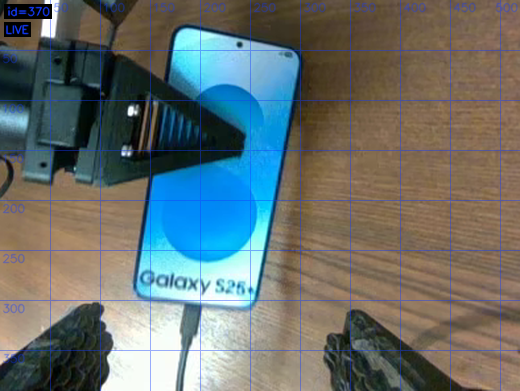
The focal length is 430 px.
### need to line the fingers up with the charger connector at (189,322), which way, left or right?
Left

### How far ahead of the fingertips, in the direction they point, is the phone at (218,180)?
0.146 m

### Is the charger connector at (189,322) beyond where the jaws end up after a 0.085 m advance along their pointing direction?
Yes

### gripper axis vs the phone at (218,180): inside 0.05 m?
Yes

